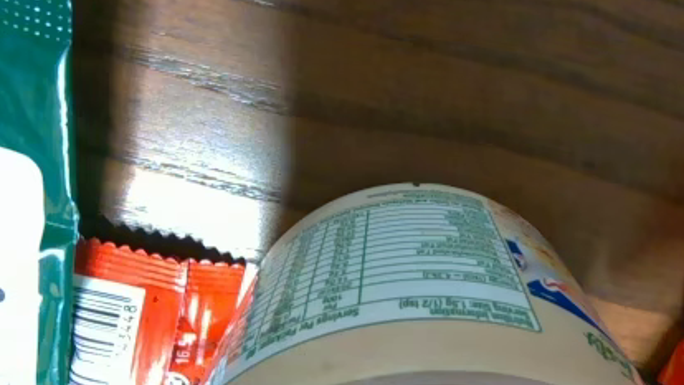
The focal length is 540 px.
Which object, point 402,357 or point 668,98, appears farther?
point 668,98

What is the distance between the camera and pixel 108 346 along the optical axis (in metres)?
0.108

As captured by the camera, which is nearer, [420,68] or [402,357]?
[402,357]

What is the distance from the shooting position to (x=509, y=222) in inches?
3.66

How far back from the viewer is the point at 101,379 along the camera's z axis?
0.110m

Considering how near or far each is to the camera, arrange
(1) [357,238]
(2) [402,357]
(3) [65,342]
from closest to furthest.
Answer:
(2) [402,357] → (1) [357,238] → (3) [65,342]

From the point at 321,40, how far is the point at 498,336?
5.8cm

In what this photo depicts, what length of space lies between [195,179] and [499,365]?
0.222ft

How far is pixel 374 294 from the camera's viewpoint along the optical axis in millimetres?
72

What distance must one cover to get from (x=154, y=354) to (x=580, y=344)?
82mm

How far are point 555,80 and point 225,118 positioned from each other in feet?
0.195

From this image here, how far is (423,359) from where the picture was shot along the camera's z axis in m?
0.060

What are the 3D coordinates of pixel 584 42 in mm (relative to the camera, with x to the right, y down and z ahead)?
(42, -26, 91)

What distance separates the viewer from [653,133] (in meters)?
0.095

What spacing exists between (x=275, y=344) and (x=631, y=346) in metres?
0.083

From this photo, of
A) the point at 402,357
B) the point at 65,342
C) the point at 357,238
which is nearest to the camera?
the point at 402,357

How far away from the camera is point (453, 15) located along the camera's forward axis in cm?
9.1

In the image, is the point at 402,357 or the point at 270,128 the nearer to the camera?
the point at 402,357

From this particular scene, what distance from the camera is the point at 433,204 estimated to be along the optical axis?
94 millimetres

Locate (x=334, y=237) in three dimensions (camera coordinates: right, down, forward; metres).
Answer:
(-0.001, 0.008, 0.091)

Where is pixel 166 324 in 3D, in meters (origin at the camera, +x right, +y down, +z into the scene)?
(-0.034, 0.026, 0.108)

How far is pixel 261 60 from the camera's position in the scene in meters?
0.096
